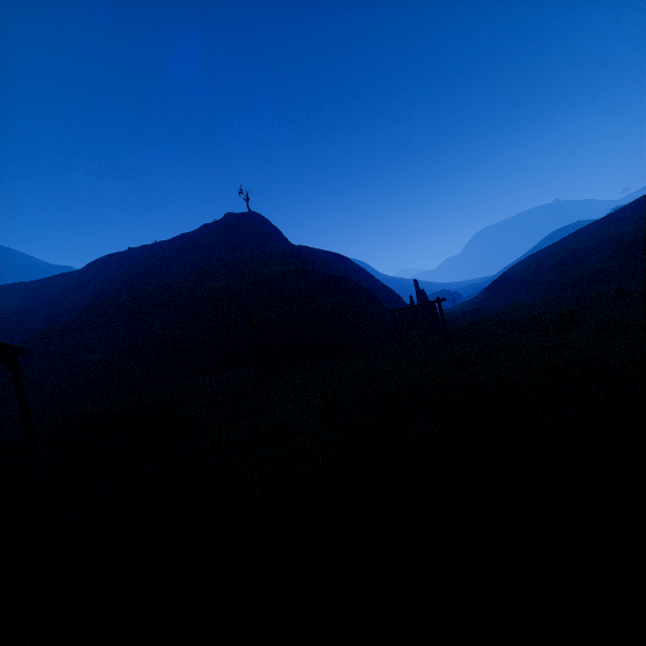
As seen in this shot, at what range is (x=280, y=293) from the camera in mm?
22969

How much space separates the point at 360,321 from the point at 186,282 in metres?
18.8

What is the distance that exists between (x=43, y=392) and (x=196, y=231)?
3444 cm

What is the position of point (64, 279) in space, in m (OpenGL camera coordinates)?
(-41.06, 6.96, -51.22)

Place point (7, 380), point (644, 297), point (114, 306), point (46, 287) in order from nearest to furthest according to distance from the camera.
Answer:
point (644, 297), point (7, 380), point (114, 306), point (46, 287)

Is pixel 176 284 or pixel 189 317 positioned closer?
pixel 189 317

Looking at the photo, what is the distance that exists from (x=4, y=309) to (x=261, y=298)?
4998 cm

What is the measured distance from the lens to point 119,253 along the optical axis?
49.9 m

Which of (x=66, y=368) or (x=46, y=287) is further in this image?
(x=46, y=287)

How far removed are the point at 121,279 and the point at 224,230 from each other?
46.9ft

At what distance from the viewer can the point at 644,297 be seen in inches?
618

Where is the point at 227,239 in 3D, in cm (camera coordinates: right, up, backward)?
(-1296, 1131, -4388)

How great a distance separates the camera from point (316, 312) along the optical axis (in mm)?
20156

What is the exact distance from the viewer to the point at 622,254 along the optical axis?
24.4 m

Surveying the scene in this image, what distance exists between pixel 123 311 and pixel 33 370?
709cm

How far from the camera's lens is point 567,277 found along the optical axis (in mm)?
28266

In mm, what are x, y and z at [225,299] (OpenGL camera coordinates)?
(-7153, 1742, -23719)

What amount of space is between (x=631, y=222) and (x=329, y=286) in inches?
1435

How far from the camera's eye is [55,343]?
25375 mm

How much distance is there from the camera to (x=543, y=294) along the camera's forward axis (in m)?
30.1

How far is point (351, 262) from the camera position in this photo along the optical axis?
4441 centimetres

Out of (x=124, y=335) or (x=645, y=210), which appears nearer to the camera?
(x=124, y=335)

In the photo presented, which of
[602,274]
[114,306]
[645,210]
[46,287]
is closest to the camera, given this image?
[602,274]
